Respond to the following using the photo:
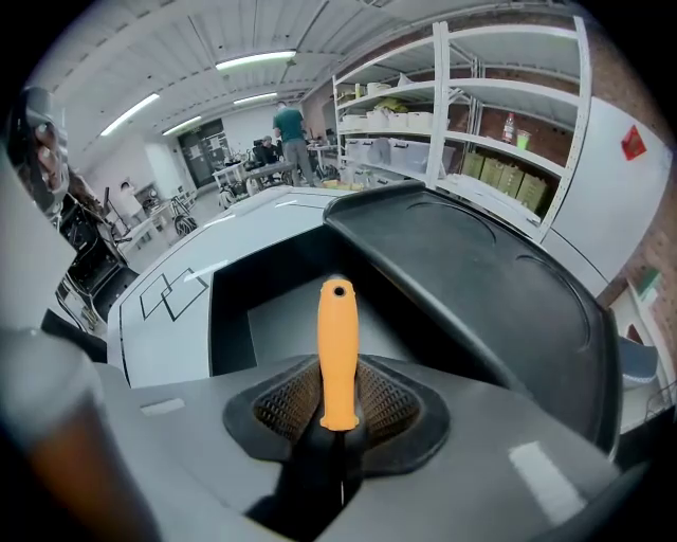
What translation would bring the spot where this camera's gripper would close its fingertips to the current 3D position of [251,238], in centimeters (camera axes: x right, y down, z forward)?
(-15.4, -12.0, 16.7)

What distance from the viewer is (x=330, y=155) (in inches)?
136.00

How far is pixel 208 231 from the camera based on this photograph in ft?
1.045

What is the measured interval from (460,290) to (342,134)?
10.520ft

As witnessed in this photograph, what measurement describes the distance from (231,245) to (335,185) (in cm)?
260.4

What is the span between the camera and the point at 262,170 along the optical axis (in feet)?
5.914

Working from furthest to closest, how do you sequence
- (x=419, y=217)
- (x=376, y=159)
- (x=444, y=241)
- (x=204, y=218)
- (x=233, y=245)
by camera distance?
1. (x=204, y=218)
2. (x=376, y=159)
3. (x=233, y=245)
4. (x=419, y=217)
5. (x=444, y=241)

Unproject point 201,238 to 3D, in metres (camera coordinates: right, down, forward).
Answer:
(-0.313, -0.082, 0.299)

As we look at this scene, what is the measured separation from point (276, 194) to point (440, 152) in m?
1.426

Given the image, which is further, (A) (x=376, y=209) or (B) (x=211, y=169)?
(B) (x=211, y=169)

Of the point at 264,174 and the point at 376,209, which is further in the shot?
the point at 264,174

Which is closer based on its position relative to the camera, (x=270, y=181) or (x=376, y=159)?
(x=376, y=159)

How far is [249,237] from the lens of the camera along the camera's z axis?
0.277m

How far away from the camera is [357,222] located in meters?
0.126

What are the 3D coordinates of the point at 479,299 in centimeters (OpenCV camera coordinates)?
(8.6, 1.5, 7.7)

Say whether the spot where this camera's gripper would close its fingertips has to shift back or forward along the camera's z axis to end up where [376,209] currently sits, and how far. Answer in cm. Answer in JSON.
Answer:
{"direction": "forward", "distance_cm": 3.3}

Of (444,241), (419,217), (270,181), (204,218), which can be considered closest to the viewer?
(444,241)

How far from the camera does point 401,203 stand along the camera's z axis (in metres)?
0.147

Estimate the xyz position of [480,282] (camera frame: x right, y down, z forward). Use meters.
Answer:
(0.094, 0.005, 0.084)

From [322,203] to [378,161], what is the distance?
5.746 ft

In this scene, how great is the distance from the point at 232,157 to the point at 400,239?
17.638ft

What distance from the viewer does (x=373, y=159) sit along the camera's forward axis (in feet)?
5.373

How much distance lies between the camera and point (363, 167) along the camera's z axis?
2056 mm

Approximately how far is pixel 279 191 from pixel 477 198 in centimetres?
135.0

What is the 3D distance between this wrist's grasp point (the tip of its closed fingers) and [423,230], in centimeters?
11.8

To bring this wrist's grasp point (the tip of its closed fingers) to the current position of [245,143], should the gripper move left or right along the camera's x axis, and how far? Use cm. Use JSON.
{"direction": "left", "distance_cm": 326.3}

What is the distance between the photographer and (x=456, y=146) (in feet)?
3.855
